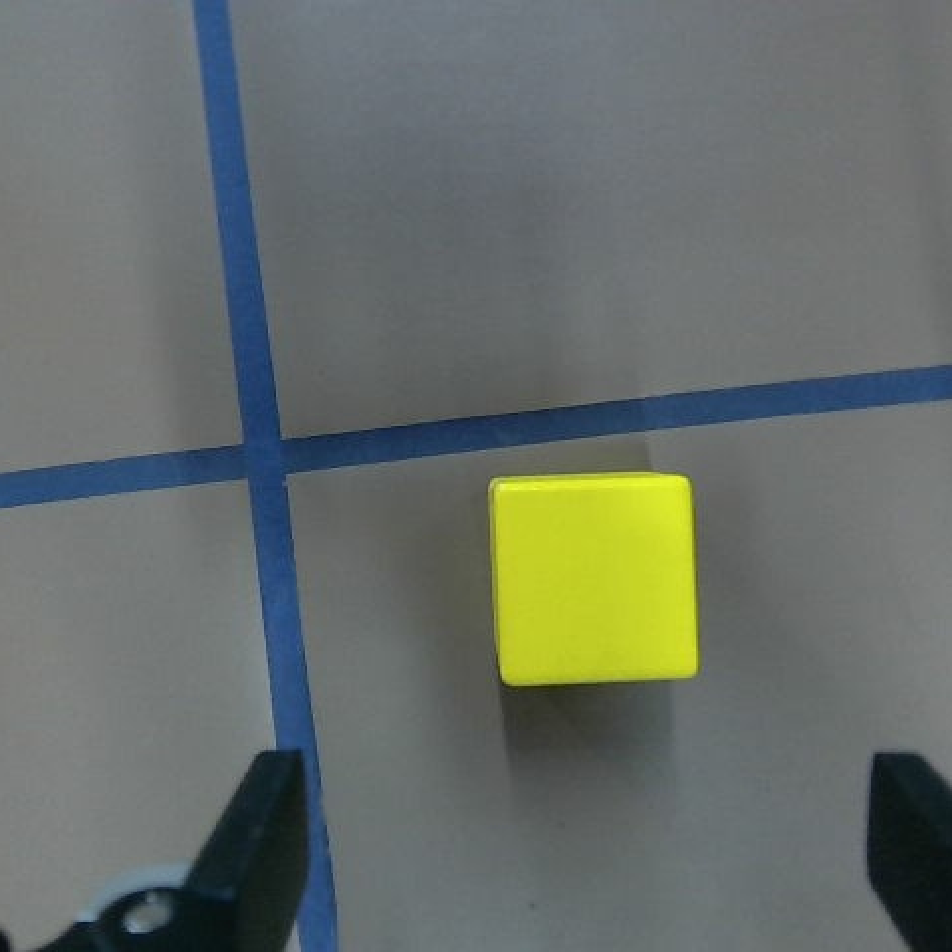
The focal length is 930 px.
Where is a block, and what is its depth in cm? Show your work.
Location: (594, 550)
Endpoints: (590, 475), (599, 681)
Apparent span = √((599 - 590)² + (681 - 475)²) = 206 px
Actual span ≈ 5.1 cm
Depth = focal length · actual span / apparent span = 930 · 5.1 / 206 = 23.0 cm
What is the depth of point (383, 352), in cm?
27.7
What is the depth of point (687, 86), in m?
0.276
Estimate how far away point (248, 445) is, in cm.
27.8
